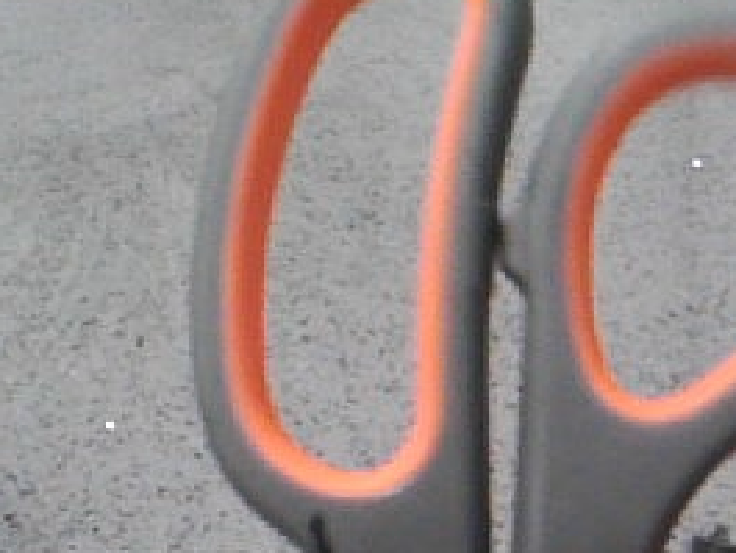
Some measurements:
<question>From the camera, how far is the spot at pixel [645, 218] (centimeters)? Use a full sentence.</question>
<answer>The spot at pixel [645, 218] is at a depth of 45 cm.</answer>
<question>Which has the larger depth value, the spot at pixel [698, 154] or the spot at pixel [462, 512]? Use a full sentence.</question>
<answer>For the spot at pixel [698, 154] versus the spot at pixel [462, 512], the deeper object is the spot at pixel [698, 154].</answer>
<question>Tell me if the spot at pixel [526, 212] is nearer to the camera than 7.6 cm.</question>
<answer>Nope</answer>
<question>Depth of the spot at pixel [315, 432] from the viewer (centimeters)? Use a full sentence.</question>
<answer>From the look of it, the spot at pixel [315, 432] is 36 cm from the camera.</answer>
<question>What's the camera's distance to the spot at pixel [659, 207] (centimeters)? Use a full sentence.</question>
<answer>In camera coordinates, the spot at pixel [659, 207] has a depth of 46 cm.</answer>
<question>What's the camera depth reading for the spot at pixel [265, 504] (centimeters)? Use a full sentence.</question>
<answer>Measured from the camera, the spot at pixel [265, 504] is 11 cm away.</answer>
